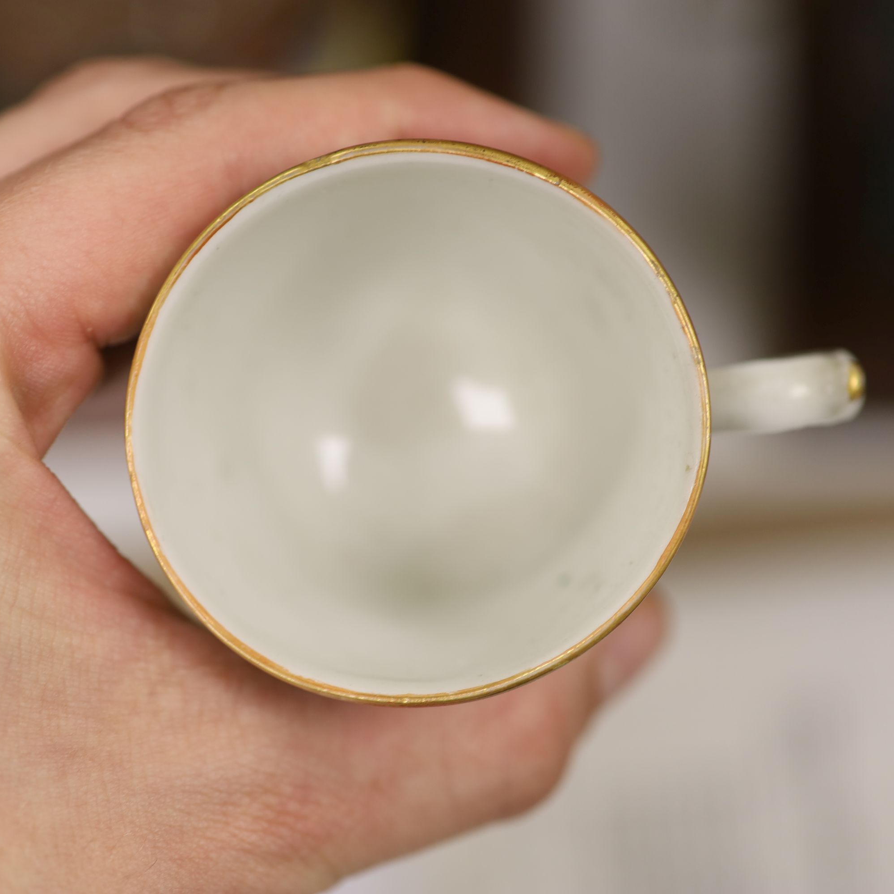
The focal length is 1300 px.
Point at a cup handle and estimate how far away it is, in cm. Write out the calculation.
Pixel: (787, 393)
Opposite edges: (709, 402), (865, 382)
Size in the image = sqrt((865 - 709)^2 + (402 - 382)^2) = 157 px
Actual size: about 1.6 cm
Depth = focal length * actual size / size in the image = 1300 * 1.6 / 157 = 13.2 cm
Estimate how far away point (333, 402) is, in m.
0.177
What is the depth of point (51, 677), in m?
0.128
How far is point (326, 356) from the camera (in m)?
0.175
